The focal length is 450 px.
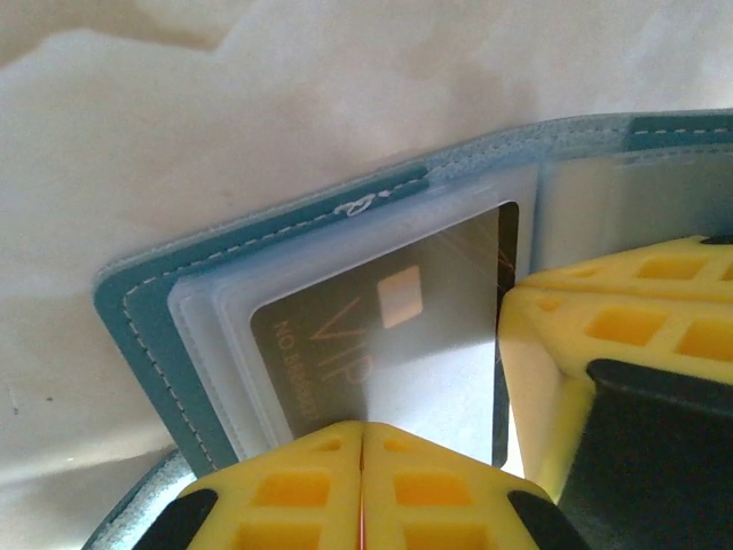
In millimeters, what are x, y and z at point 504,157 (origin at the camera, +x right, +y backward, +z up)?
(27, -85, 23)

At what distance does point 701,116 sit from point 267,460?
96 mm

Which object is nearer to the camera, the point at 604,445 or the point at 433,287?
the point at 604,445

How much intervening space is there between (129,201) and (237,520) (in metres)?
0.046

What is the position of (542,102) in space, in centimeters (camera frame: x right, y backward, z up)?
(3.6, -8.9, 3.5)

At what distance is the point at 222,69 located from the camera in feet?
0.201

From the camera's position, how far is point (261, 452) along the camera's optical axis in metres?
0.084

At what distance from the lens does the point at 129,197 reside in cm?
6.4

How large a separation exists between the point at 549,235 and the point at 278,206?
0.057 metres

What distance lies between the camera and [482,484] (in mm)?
66

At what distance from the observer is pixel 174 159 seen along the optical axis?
64 millimetres

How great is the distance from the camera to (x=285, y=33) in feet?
0.206

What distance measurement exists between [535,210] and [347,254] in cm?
4.3

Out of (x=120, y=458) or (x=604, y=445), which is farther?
(x=120, y=458)

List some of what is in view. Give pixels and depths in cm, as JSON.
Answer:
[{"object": "dark credit card", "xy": [377, 344], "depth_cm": 8.5}]

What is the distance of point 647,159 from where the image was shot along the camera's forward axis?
0.085 meters

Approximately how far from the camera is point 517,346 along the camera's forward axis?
0.086 metres
